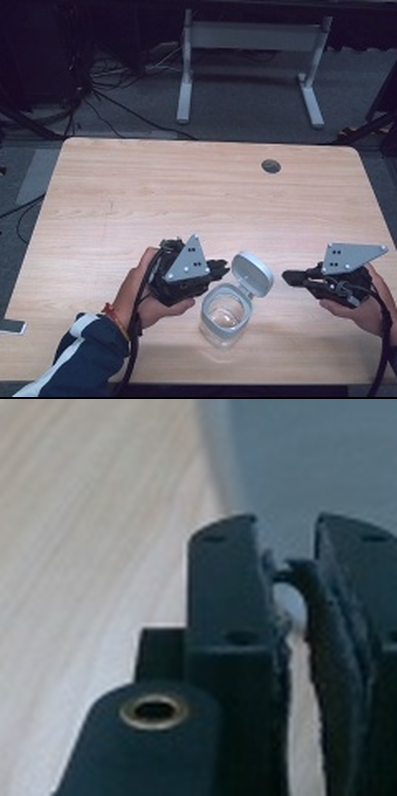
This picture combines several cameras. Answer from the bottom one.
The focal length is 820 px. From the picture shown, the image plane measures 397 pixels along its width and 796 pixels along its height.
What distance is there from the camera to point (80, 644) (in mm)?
295

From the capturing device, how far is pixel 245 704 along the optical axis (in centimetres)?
8.3

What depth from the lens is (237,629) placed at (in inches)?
3.46

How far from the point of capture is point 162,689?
80mm

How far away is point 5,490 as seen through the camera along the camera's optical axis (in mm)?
358

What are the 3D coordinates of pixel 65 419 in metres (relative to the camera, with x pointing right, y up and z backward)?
(-0.062, 0.083, -0.384)

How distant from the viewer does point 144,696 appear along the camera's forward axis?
0.08 metres

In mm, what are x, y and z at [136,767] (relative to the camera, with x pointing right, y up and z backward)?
(-5, -14, -69)

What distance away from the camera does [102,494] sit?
13.60 inches

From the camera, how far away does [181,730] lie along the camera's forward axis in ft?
0.24

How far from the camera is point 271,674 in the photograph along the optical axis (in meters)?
0.08
